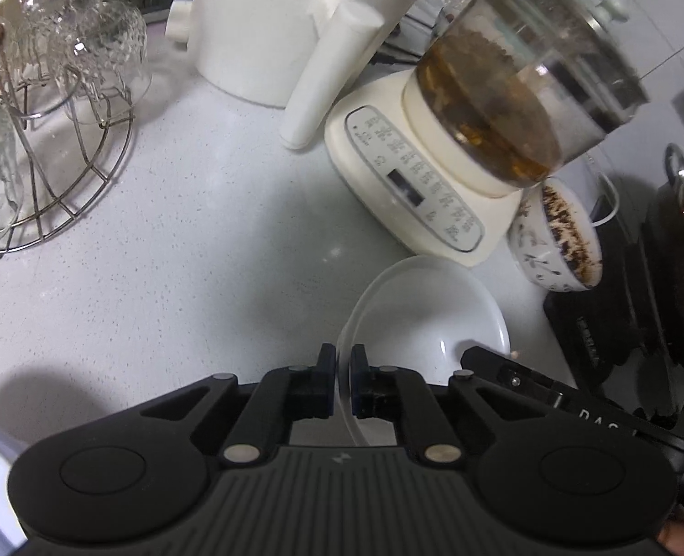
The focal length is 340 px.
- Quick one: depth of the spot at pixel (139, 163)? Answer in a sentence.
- As far as I can tell, the spot at pixel (139, 163) is 19.2 cm from the camera.
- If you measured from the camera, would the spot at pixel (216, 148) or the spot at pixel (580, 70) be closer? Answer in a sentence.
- Between the spot at pixel (216, 148) and the spot at pixel (580, 70), the one more in the foreground is the spot at pixel (580, 70).
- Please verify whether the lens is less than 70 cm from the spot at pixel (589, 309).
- yes
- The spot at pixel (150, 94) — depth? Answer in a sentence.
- In this image, the depth of the spot at pixel (150, 94) is roughly 20.8 cm.
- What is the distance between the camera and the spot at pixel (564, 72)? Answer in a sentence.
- In camera coordinates, the spot at pixel (564, 72) has a depth of 15.3 cm.
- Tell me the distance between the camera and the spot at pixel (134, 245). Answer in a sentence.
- Along the camera's viewing axis, the spot at pixel (134, 245) is 17.9 cm out.
